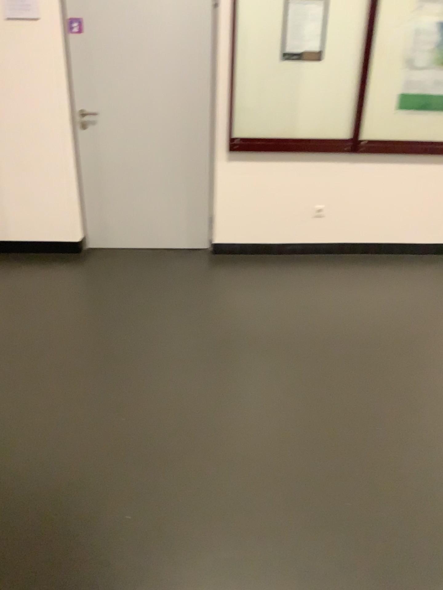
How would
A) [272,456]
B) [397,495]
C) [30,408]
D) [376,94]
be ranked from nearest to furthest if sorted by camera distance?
[397,495]
[272,456]
[30,408]
[376,94]

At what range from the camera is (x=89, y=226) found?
3.86 m

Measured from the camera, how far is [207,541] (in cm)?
157

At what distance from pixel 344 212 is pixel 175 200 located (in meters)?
1.31

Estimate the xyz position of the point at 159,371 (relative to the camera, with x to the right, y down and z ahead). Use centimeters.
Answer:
(-30, 41, 243)

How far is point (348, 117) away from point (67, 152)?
2028 mm

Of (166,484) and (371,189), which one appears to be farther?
(371,189)

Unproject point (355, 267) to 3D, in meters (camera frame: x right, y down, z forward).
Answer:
(1.02, -0.16, 3.74)

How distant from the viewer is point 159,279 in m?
3.45

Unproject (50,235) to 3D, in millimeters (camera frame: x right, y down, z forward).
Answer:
(-1292, -407, 3746)

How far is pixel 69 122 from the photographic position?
137 inches

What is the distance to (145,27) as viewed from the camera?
130 inches

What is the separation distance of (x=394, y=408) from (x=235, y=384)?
73 cm

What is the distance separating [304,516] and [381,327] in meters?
1.50

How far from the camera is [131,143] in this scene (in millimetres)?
3609

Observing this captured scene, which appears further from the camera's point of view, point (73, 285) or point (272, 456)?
point (73, 285)

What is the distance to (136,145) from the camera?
3619 mm

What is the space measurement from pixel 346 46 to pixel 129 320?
7.64 ft

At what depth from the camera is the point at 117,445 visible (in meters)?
1.95

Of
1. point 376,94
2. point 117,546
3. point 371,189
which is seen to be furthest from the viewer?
point 371,189

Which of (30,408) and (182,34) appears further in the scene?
(182,34)

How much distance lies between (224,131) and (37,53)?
1.33 m

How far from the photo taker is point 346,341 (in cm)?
275
